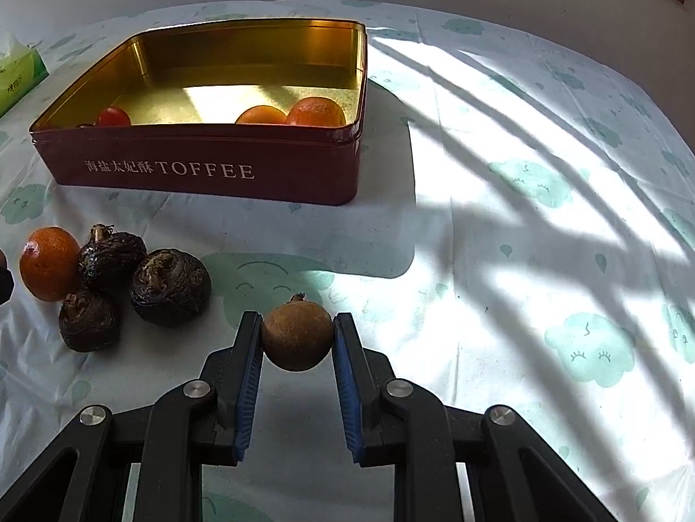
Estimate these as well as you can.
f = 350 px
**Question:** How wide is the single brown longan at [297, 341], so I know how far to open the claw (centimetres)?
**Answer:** 2.4 centimetres

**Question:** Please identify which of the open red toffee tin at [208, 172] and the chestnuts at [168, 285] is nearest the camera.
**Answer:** the chestnuts

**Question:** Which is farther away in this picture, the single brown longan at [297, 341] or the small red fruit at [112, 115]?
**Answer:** the small red fruit

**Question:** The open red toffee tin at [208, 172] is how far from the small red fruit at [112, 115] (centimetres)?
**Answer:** 11.3 centimetres

